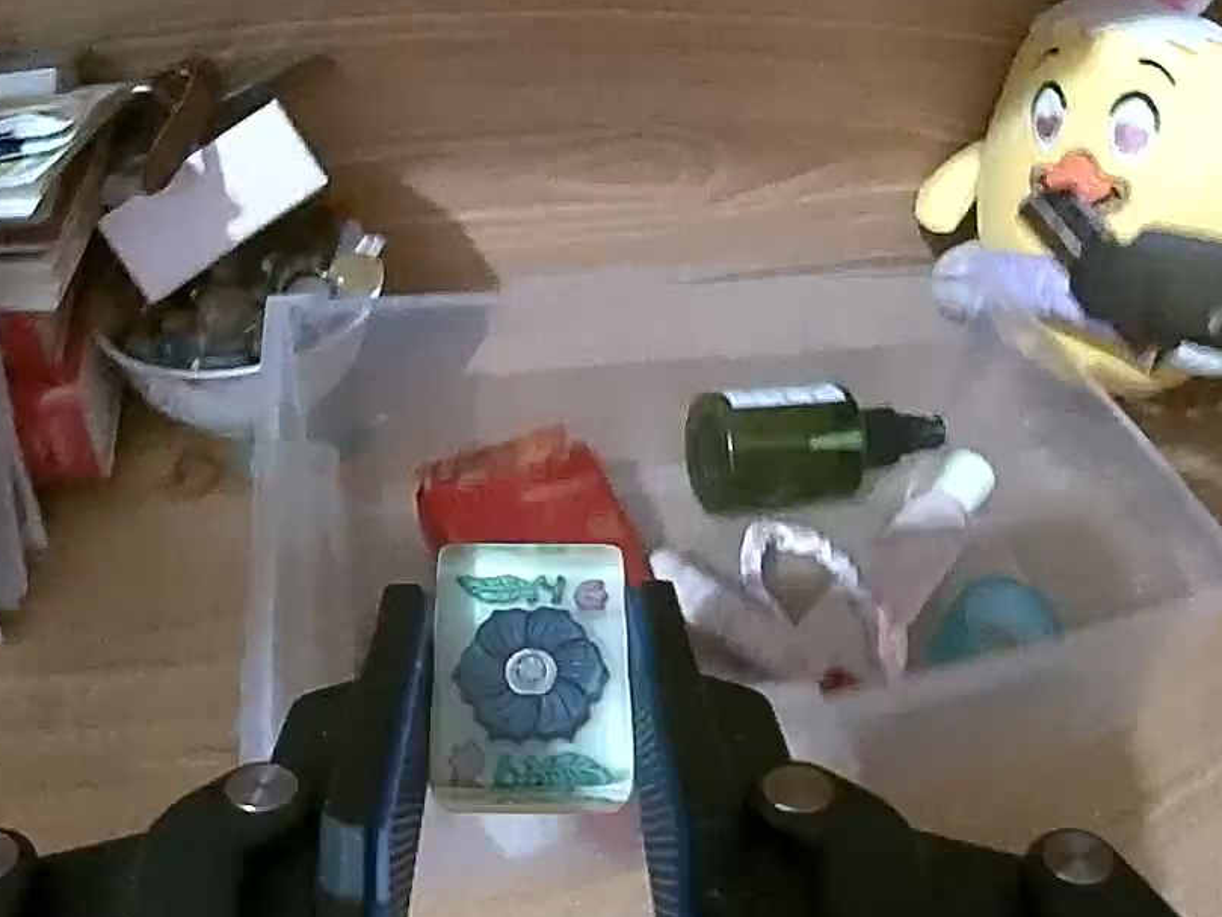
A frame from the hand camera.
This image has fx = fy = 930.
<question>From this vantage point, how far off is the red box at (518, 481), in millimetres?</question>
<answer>279 mm from the camera.</answer>
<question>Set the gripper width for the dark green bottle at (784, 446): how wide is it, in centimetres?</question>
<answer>Something like 4.1 cm.</answer>
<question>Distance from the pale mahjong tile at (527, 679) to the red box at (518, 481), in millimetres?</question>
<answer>Just about 167 mm.</answer>
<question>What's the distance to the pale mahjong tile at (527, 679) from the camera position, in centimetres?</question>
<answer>Somewhere near 11.2 cm.</answer>
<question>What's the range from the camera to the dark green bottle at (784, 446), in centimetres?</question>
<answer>Looks like 29.0 cm.</answer>
